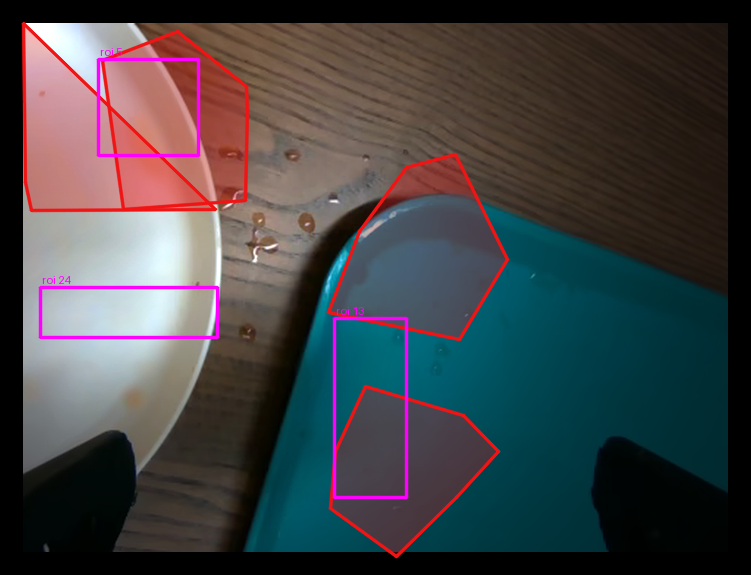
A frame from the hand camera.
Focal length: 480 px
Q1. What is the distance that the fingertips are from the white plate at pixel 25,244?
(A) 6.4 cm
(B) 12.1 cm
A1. (B) 12.1 cm

